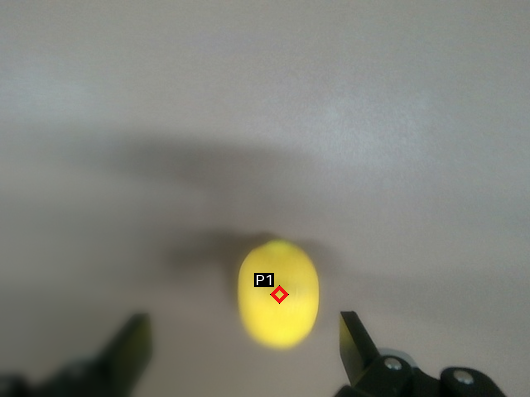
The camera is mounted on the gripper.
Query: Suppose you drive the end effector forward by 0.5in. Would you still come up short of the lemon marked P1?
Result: Yep.
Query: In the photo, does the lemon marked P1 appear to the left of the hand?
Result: Nope.
